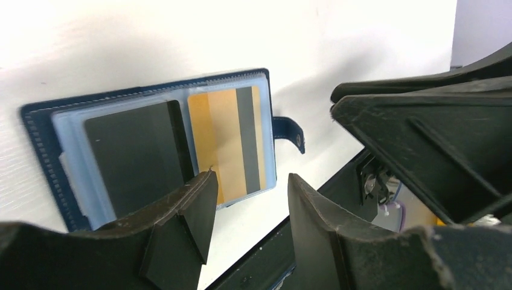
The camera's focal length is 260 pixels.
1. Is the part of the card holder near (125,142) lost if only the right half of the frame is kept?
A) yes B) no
A
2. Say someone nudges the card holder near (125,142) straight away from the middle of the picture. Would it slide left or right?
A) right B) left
B
